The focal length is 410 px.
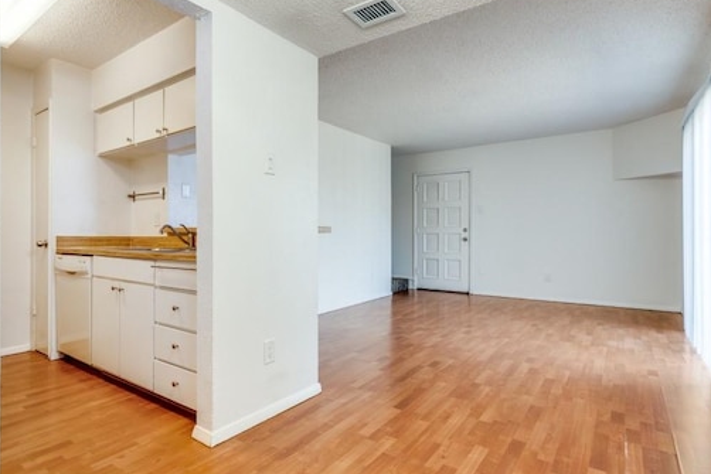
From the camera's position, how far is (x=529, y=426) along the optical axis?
222 centimetres

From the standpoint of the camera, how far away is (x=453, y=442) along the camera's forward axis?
203 cm

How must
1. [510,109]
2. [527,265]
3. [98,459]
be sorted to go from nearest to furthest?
[98,459] < [510,109] < [527,265]

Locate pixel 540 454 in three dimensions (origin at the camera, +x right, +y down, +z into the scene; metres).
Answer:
(0.82, 0.98, 1.94)

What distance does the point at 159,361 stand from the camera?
90.7 inches

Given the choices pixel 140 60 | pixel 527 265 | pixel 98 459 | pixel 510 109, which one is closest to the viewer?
pixel 98 459

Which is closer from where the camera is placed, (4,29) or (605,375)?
(4,29)

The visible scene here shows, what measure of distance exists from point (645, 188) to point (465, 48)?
12.6 feet

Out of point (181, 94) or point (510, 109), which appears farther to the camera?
point (510, 109)

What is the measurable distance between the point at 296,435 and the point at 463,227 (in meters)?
5.35

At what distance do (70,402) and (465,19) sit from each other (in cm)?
334

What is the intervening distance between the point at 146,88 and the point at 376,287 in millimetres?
4346

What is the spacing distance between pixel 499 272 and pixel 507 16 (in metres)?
4.55

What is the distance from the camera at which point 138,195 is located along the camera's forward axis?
3.55m

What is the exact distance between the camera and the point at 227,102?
77.9 inches

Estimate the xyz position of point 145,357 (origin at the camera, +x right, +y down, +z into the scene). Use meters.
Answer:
(-1.27, 0.72, 2.38)

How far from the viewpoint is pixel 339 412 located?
7.61ft

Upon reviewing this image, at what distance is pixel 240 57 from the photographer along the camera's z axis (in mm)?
2052

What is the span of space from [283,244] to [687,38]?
10.1ft

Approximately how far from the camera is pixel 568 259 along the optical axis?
6057mm

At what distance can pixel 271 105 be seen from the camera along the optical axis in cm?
224

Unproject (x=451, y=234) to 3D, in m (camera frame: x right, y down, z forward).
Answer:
(1.55, -0.05, 6.99)

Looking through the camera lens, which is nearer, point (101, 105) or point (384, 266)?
point (101, 105)
